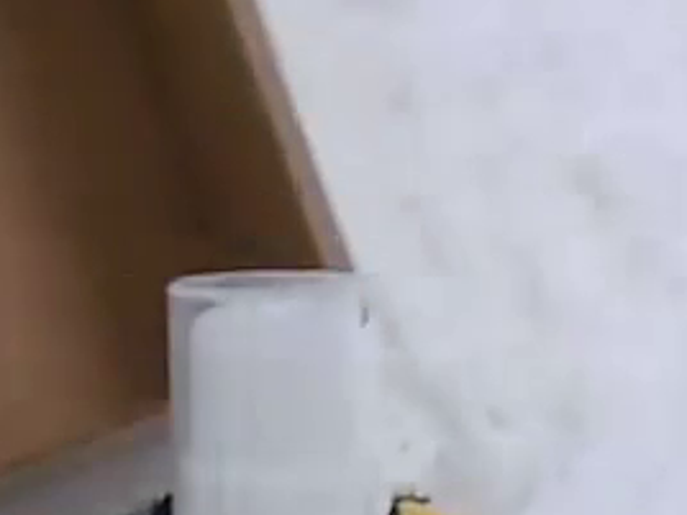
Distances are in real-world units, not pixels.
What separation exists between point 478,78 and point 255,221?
70 millimetres

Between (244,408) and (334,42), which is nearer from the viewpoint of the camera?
(244,408)

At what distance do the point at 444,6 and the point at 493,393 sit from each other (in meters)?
0.084

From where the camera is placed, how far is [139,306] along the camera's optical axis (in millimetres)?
214

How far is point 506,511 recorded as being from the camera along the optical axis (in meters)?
0.218

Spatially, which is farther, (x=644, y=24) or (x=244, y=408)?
(x=644, y=24)

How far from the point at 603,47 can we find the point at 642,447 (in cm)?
8.6

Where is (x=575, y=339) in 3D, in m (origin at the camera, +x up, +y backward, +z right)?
(-0.017, -0.233, 0.046)

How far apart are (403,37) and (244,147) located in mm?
62

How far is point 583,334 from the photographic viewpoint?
234mm

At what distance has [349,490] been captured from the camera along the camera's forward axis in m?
0.116

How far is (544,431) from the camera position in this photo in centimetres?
22.5

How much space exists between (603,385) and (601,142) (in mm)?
52

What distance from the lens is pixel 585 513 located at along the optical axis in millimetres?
221

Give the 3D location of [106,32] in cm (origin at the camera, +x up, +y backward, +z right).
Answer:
(4.3, -22.7, -4.6)

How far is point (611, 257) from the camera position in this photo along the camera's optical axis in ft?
0.789

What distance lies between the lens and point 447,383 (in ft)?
0.736

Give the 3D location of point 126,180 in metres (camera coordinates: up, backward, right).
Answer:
(0.014, -0.220, -0.041)

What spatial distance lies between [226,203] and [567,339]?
75 millimetres

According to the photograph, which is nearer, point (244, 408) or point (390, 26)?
point (244, 408)

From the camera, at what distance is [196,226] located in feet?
0.722
